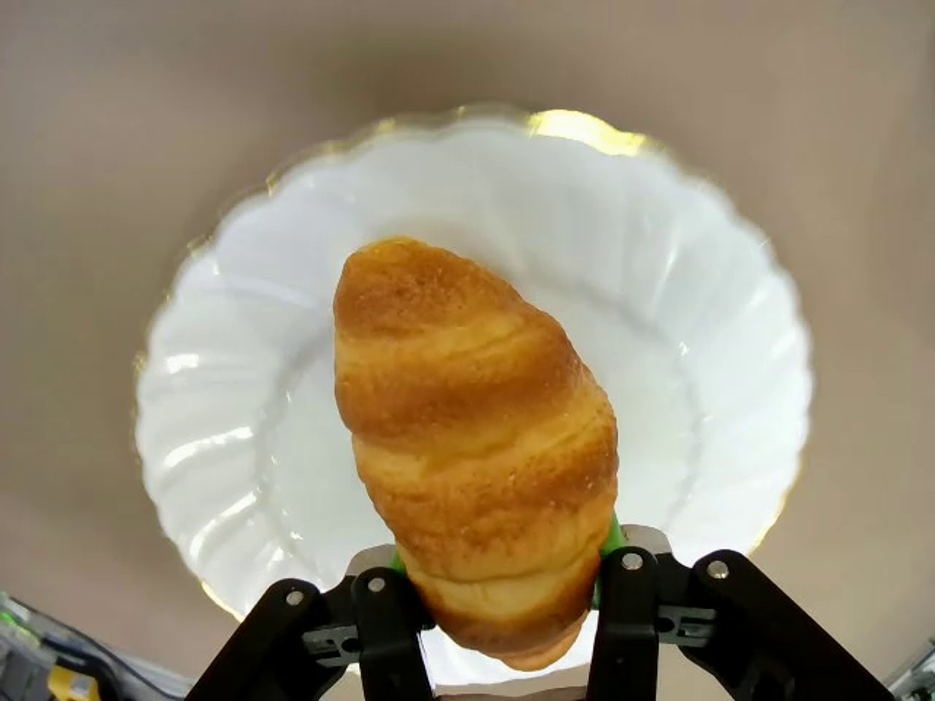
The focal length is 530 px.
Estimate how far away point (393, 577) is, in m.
0.102
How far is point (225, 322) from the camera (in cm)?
12.7
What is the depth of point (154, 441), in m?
0.142
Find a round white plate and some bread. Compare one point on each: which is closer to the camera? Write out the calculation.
Round white plate: pixel (666, 291), depth ≈ 13.3 cm
Bread: pixel (482, 424), depth ≈ 9.3 cm
Compare the depths: 9.3 < 13.3
Answer: bread
